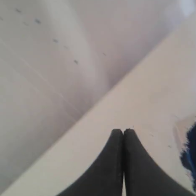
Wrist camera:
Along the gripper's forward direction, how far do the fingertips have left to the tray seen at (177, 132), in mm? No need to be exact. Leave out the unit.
354
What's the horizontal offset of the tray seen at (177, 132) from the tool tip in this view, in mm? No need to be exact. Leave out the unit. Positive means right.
144
